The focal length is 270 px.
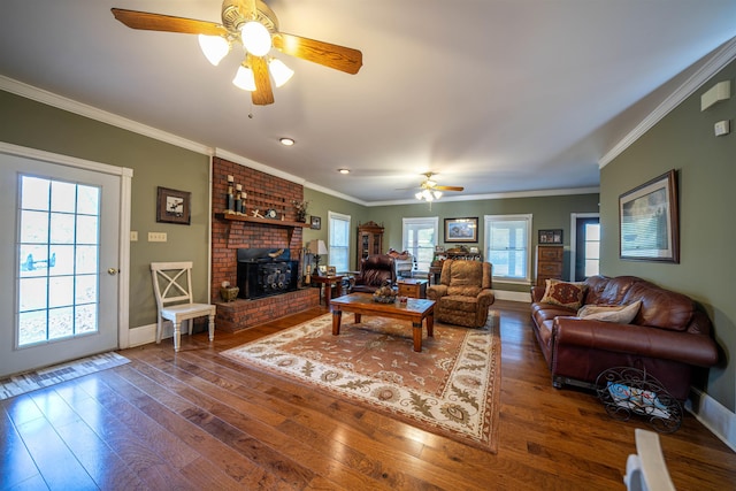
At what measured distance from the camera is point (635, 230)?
9.49ft

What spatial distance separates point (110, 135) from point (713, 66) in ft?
17.4

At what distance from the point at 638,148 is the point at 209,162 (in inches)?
208

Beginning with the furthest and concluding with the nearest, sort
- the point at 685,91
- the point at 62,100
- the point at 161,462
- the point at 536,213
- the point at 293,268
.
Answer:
the point at 536,213, the point at 293,268, the point at 62,100, the point at 685,91, the point at 161,462

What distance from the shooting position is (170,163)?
3391mm

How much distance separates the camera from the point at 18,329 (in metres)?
2.39

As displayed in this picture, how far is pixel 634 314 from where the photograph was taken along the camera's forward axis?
2195 millimetres

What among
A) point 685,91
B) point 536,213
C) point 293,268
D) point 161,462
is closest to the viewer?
point 161,462

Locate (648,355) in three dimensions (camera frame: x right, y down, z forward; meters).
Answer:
(2.02, 0.80, 1.92)

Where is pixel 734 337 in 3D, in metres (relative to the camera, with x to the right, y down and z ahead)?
(2.40, 0.60, 1.75)

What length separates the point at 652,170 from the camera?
2.65 meters

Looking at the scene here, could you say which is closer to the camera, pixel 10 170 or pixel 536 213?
pixel 10 170

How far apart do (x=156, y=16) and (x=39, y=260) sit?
2695 mm

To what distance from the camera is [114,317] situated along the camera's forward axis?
2955 mm

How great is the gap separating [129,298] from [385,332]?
10.2 feet

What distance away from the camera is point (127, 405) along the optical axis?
198 cm

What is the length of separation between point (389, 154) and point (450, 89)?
1.65m

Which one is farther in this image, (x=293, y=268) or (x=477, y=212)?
(x=477, y=212)

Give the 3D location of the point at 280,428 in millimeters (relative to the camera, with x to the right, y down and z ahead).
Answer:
(-584, 1214, 1769)

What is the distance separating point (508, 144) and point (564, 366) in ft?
8.36

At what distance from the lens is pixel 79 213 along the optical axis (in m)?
2.72

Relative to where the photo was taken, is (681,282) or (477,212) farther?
(477,212)

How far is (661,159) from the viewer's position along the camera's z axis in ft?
8.23
